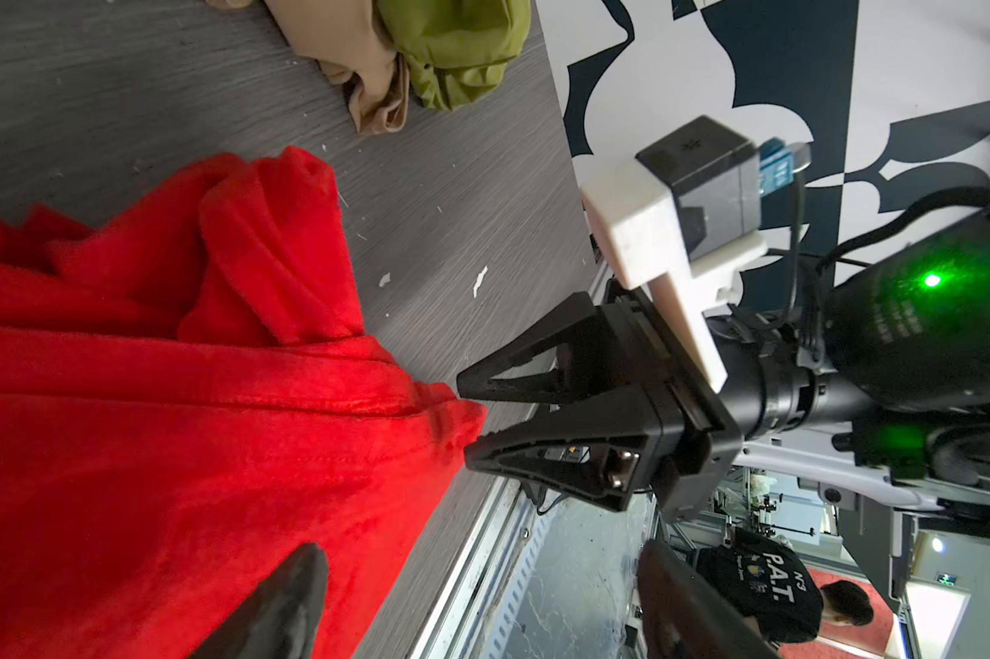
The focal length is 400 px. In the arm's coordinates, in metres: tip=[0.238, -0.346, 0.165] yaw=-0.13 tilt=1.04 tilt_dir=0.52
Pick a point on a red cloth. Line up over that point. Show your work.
Red cloth: at (155, 416)
Going straight down, the gripper lands at: (270, 500)
Error right in the image ≈ -0.035 m
Error up in the image ≈ 0.031 m
Image right, in the arm's axes = (cos(yaw), sin(yaw)) = (cos(-0.13), sin(-0.13)) = (0.992, -0.130)
Image up, in the arm's axes = (-sin(yaw), cos(yaw)) = (0.130, 0.992)
Move = error right × image right + error up × image up = -0.035 × (0.992, -0.130) + 0.031 × (0.130, 0.992) = (-0.031, 0.035) m
Goal = tip + move = (0.238, -0.346) + (-0.031, 0.035) = (0.207, -0.311) m
Length of the move = √((-0.031)² + 0.035²) = 0.047 m
Lined up already (within 0.02 m)? 0.047 ≥ 0.02, so no
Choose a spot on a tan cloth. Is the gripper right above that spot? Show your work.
Tan cloth: at (333, 31)
Going straight down, the gripper lands at: (270, 500)
Error right in the image ≈ 0.034 m
Error up in the image ≈ 0.209 m
Image right, in the arm's axes = (cos(yaw), sin(yaw)) = (cos(-0.13), sin(-0.13)) = (0.992, -0.130)
Image up, in the arm's axes = (-sin(yaw), cos(yaw)) = (0.130, 0.992)
Move = error right × image right + error up × image up = 0.034 × (0.992, -0.130) + 0.209 × (0.130, 0.992) = (0.061, 0.203) m
Goal = tip + move = (0.238, -0.346) + (0.061, 0.203) = (0.299, -0.143) m
Length of the move = √(0.061² + 0.203²) = 0.212 m
Lined up (within 0.02 m)? 0.212 ≥ 0.02, so no
